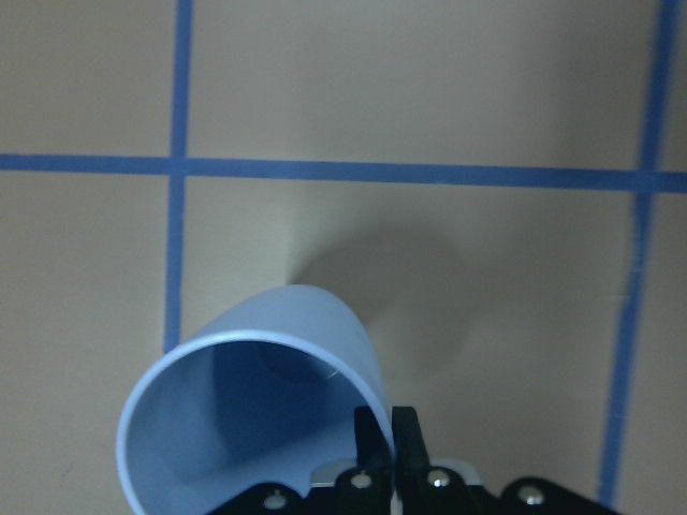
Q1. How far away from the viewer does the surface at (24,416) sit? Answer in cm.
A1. 31.1 centimeters.

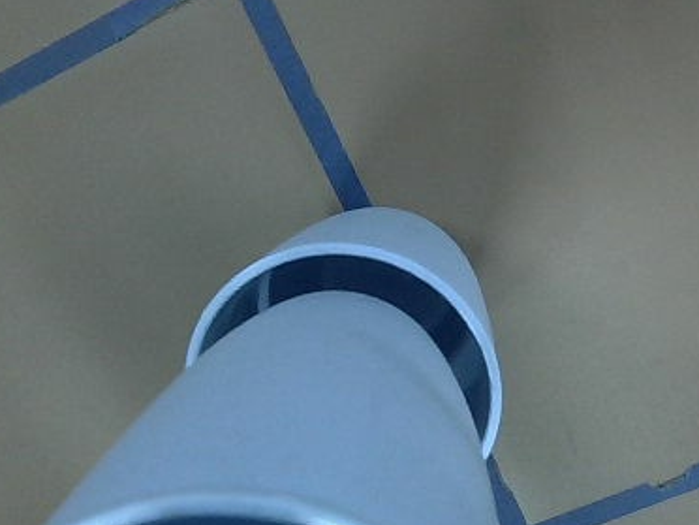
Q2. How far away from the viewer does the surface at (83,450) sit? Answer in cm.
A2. 35.9 centimeters.

